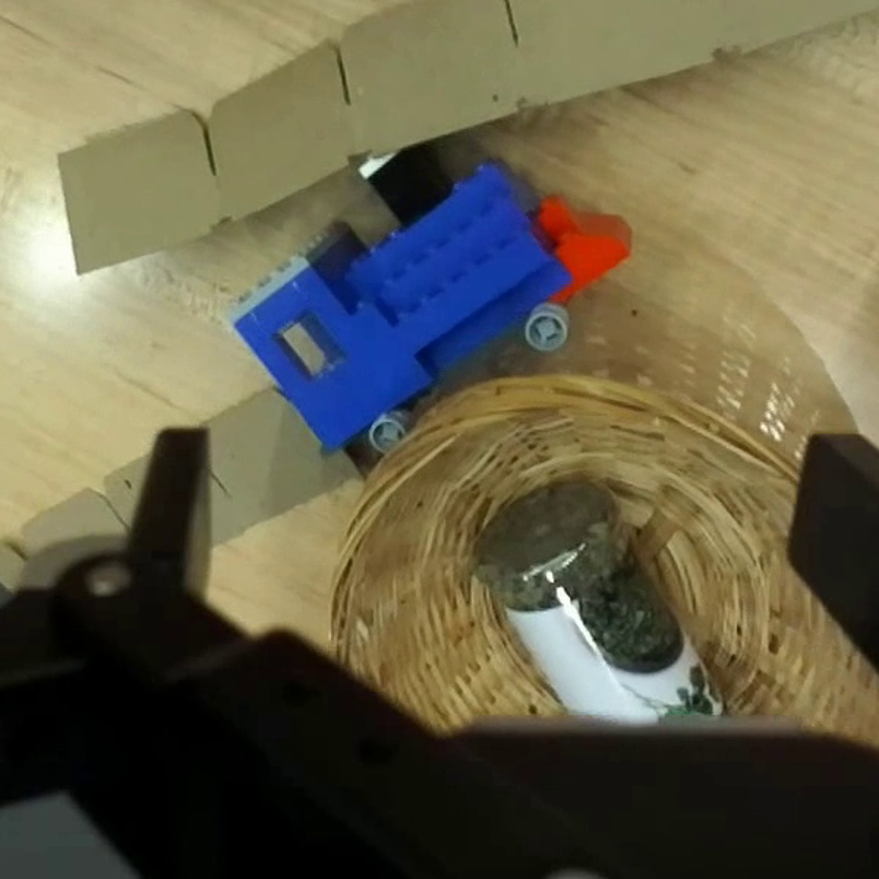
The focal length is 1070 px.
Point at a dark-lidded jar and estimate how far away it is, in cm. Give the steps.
Position in the image: (601, 635)
Edges: (529, 652), (653, 587)
Apparent span = sqrt((653 - 529)^2 + (652 - 587)^2) = 140 px
Real span: about 4.3 cm
Depth = focal length * real span / apparent span = 1070 * 4.3 / 140 = 32.9 cm
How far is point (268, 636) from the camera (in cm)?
9.7
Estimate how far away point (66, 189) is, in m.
0.356
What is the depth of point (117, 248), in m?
0.344
